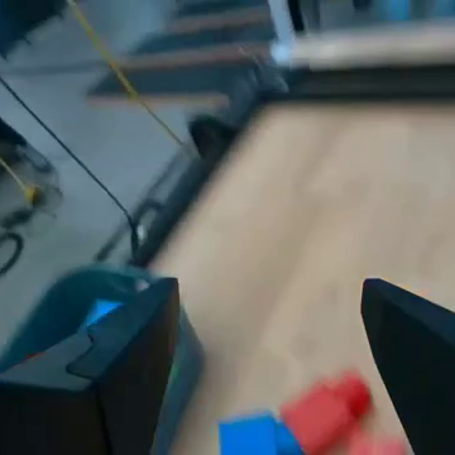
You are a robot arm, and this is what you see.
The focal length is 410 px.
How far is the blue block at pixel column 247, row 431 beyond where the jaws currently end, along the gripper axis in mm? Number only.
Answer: 109
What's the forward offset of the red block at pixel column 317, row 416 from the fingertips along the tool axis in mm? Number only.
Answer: 105
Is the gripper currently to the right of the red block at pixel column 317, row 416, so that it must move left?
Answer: No
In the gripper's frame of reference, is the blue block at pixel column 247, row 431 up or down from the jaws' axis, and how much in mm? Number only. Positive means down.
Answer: +158
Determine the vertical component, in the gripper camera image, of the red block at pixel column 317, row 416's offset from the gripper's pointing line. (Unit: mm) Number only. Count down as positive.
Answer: +141
